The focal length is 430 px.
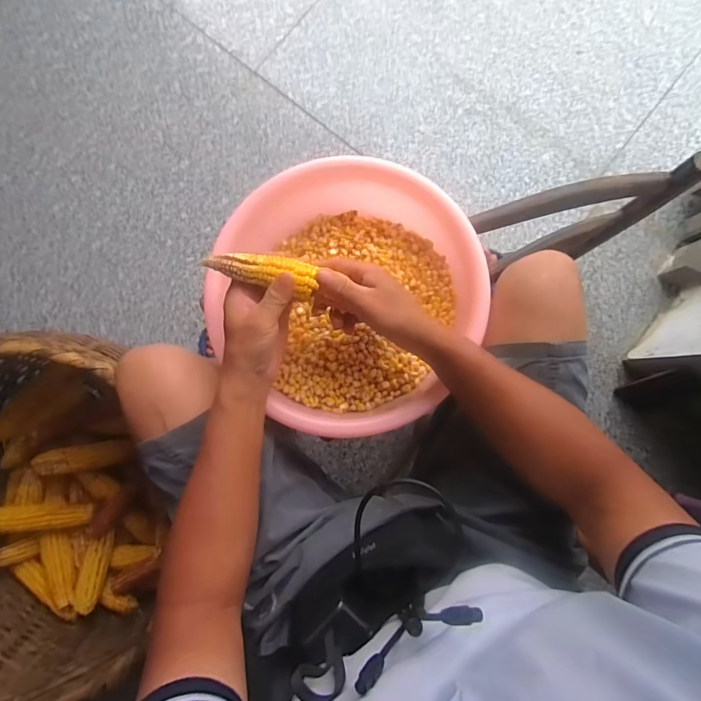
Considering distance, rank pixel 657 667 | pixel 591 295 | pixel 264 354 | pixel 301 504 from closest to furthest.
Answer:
pixel 657 667
pixel 264 354
pixel 301 504
pixel 591 295

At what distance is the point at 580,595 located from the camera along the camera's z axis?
0.336m

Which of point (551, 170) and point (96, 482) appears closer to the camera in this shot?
point (96, 482)

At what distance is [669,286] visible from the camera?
3.023 feet

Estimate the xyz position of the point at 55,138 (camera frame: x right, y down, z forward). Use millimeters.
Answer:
(-682, -490, 1000)

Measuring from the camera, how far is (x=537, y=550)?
44.7cm

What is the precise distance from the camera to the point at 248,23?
1.000m

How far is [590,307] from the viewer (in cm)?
93.6

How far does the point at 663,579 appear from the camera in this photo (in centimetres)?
29.6

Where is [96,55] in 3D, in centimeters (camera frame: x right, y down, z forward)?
(-59.3, -68.9, 100.8)

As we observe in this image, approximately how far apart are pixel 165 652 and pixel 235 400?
0.212m

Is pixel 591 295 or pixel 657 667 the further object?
pixel 591 295

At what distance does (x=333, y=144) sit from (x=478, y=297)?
2.170ft

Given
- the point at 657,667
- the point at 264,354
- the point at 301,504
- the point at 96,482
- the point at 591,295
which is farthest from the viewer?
the point at 591,295

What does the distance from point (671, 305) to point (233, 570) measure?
3.241 feet

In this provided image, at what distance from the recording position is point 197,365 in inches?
19.46

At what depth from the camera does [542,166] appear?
3.157 ft

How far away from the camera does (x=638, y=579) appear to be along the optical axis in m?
0.309

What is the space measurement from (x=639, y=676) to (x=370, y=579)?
0.235m

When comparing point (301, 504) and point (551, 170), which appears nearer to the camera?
point (301, 504)

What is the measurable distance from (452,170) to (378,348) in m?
0.621

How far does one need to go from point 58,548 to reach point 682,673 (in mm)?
902

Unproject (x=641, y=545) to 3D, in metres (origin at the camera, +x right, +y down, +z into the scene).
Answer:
(0.217, 0.145, 0.321)
